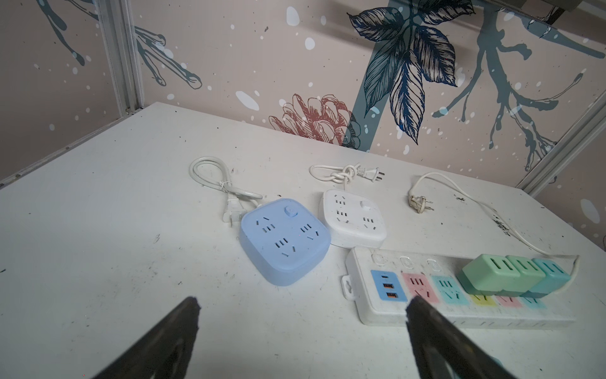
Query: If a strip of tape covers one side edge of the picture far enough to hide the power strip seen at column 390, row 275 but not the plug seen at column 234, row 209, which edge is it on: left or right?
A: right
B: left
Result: A
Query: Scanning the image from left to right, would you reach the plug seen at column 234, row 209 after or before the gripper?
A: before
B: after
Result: A
